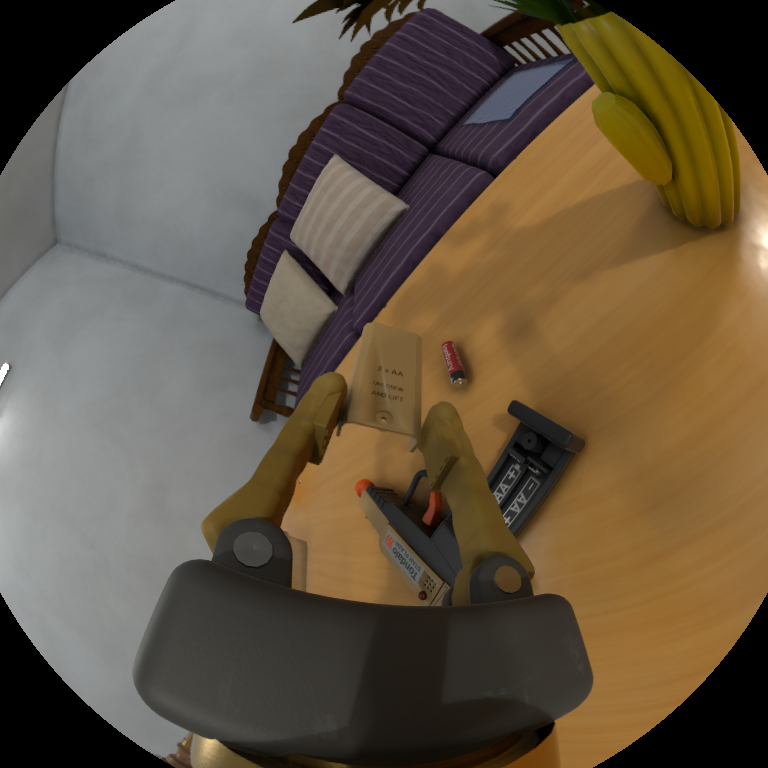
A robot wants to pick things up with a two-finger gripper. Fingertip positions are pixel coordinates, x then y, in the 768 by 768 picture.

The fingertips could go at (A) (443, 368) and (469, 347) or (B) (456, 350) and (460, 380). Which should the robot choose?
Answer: A

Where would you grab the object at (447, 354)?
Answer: [[446, 374], [471, 354]]

